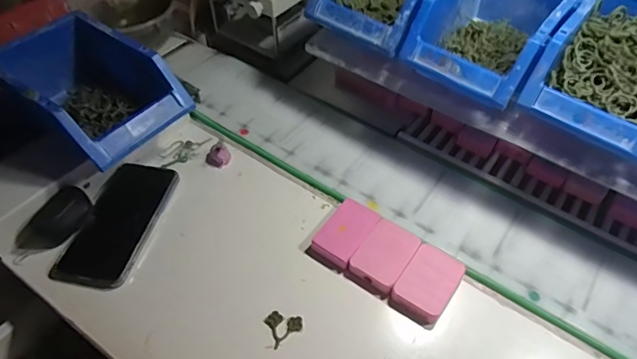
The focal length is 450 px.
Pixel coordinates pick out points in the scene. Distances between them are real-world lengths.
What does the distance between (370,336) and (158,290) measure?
0.212 metres

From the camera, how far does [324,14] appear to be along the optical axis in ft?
1.676

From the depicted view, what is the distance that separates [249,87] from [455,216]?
32.3 cm

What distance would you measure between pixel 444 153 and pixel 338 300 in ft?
0.804

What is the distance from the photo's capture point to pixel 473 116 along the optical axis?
0.457 meters

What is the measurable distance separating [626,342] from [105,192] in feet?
1.827

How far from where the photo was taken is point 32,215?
18.73 inches

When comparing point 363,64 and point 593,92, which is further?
point 363,64

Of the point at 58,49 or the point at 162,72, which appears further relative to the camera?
the point at 58,49

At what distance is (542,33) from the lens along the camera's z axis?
0.411 m

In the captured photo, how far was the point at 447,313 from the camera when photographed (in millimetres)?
432

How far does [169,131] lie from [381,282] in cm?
32.9

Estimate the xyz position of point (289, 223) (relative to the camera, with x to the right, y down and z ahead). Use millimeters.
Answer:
(-31, 49, 497)

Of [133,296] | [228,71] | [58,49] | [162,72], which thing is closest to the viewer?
[133,296]

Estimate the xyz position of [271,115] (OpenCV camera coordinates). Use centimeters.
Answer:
(-6.0, -8.4, 59.4)

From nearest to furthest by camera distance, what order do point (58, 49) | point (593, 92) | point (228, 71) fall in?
point (593, 92) → point (58, 49) → point (228, 71)

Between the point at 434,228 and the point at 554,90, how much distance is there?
182 millimetres

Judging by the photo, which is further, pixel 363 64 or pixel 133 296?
pixel 363 64

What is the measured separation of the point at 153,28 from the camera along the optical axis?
2.235 feet

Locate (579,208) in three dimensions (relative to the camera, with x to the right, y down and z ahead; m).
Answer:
(0.307, 0.035, 0.511)

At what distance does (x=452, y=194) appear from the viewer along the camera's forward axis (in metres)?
0.513

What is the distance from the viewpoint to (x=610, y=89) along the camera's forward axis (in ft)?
1.321

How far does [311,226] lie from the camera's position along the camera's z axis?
49.6cm
